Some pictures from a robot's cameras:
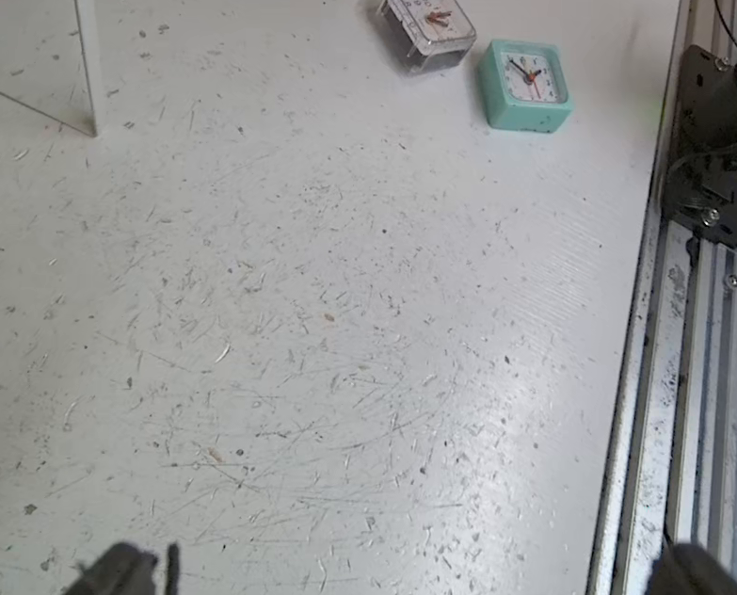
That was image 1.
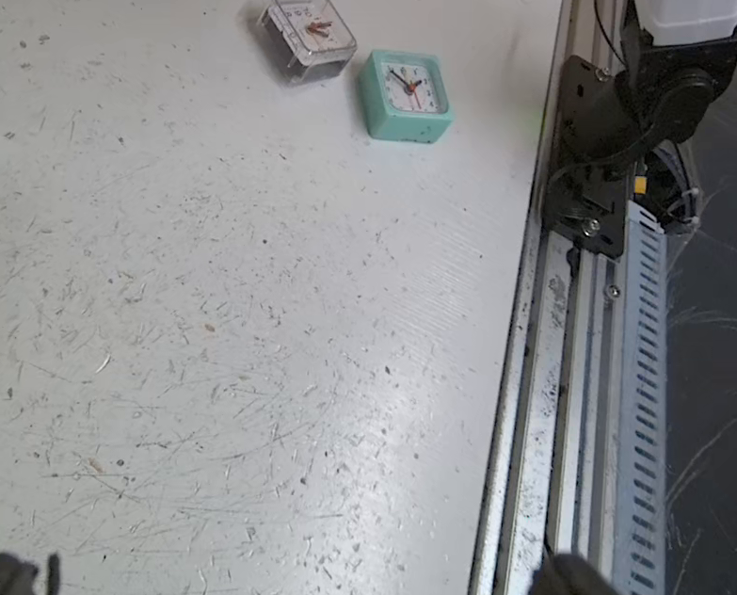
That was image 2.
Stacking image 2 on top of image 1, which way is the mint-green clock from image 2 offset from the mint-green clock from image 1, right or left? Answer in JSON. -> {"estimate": "left"}
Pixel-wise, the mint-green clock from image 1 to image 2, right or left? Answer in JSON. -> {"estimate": "left"}
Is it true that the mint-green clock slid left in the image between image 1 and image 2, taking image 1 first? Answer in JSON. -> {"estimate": "yes"}
